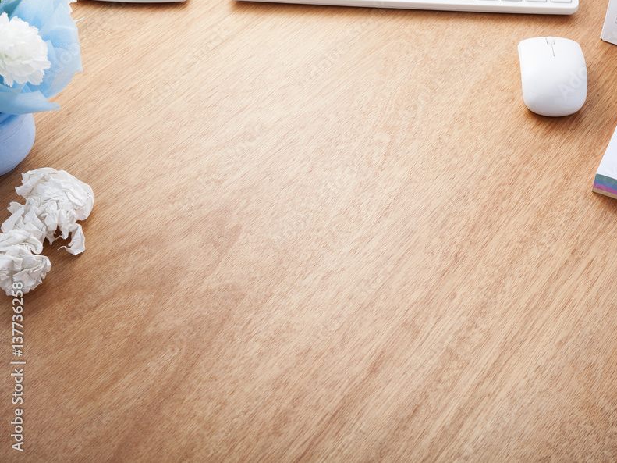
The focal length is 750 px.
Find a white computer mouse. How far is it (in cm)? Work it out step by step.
Pixel: (552, 76)
Edge pixels: (541, 37), (564, 115)
Size in pixels = sqrt((564 - 541)^2 + (115 - 37)^2) = 81 px
Physical size: about 6.5 cm
Distance from the camera = focal length * physical size / size in pixels = 750 * 6.5 / 81 = 60.2 cm
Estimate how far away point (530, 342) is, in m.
0.531
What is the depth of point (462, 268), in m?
0.558
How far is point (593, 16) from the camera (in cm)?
67.3
